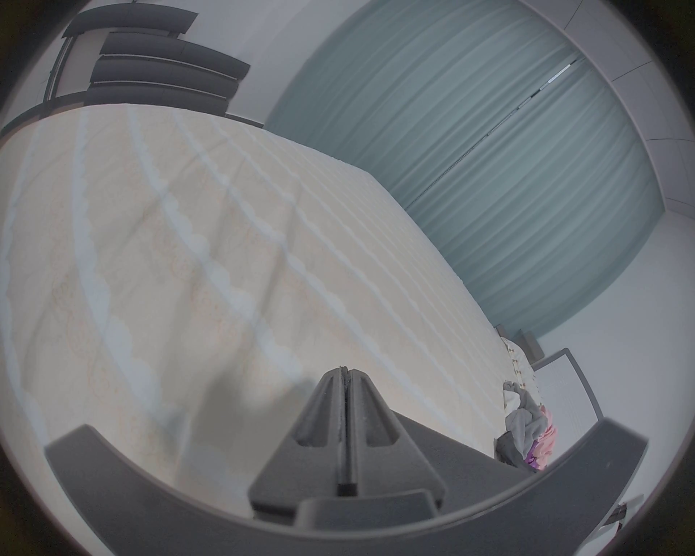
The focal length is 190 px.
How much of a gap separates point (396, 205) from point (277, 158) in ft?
2.598

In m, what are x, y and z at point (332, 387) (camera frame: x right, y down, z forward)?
(-0.006, 0.049, 0.077)

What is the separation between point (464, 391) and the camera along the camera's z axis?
0.885 ft

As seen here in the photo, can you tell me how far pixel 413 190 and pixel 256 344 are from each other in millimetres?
1443

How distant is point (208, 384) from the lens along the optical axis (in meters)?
0.079

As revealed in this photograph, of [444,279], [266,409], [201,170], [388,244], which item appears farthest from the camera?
[444,279]

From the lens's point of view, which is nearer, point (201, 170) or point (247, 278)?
point (247, 278)

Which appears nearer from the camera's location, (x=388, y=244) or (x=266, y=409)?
(x=266, y=409)

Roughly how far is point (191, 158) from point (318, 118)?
5.605ft

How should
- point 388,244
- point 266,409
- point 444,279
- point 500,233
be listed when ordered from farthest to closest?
point 500,233 > point 444,279 > point 388,244 > point 266,409

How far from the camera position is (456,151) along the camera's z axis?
103.5cm

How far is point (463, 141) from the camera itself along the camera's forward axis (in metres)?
0.992

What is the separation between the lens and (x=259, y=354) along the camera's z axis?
4.35 inches

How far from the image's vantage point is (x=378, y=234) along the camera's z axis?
41.7 centimetres

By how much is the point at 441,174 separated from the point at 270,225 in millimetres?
1391

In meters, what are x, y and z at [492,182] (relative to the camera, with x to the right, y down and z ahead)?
(1.020, -0.666, 1.013)

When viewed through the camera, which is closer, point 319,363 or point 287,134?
point 319,363

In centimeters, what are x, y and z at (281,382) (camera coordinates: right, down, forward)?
(-4.2, 6.8, 11.0)

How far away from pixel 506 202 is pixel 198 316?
163.0 cm

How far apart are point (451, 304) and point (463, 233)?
0.987 meters

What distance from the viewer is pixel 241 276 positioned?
0.435ft

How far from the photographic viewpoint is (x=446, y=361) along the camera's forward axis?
0.929 ft

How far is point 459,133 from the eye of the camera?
0.977 meters
